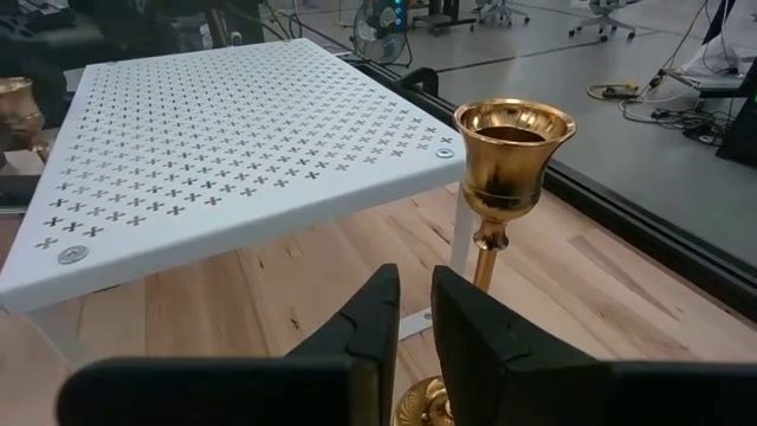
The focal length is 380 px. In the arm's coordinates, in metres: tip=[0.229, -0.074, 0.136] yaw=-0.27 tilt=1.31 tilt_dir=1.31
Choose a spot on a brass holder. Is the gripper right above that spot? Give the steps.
Brass holder: at (503, 178)
Spot straight below the gripper: (412, 319)
Offset right in the image ≈ 0.023 m
Offset up in the image ≈ 0.013 m
Image right, in the arm's axes = (cos(yaw), sin(yaw)) = (cos(-0.27), sin(-0.27)) = (0.964, -0.267)
Image up, in the arm's axes = (-sin(yaw), cos(yaw)) = (0.267, 0.964)
Move = offset right × image right + offset up × image up = 0.023 × (0.964, -0.267) + 0.013 × (0.267, 0.964) = (0.026, 0.006) m
Goal = tip + move = (0.229, -0.074) + (0.026, 0.006) = (0.255, -0.068) m
Length of the move = √(0.026² + 0.006²) = 0.027 m
Lined up (within 0.02 m)? 0.027 ≥ 0.02, so no
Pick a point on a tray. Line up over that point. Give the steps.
Tray: at (225, 130)
Spot straight below the gripper: (412, 319)
Offset right in the image ≈ -0.104 m
Offset up in the image ≈ 0.139 m
Image right, in the arm's axes = (cos(yaw), sin(yaw)) = (cos(-0.27), sin(-0.27)) = (0.964, -0.267)
Image up, in the arm's axes = (-sin(yaw), cos(yaw)) = (0.267, 0.964)
Move = offset right × image right + offset up × image up = -0.104 × (0.964, -0.267) + 0.139 × (0.267, 0.964) = (-0.063, 0.162) m
Goal = tip + move = (0.229, -0.074) + (-0.063, 0.162) = (0.166, 0.088) m
Length of the move = √((-0.063)² + 0.162²) = 0.174 m
Lined up before moving (within 0.02 m)? 0.174 ≥ 0.02, so no
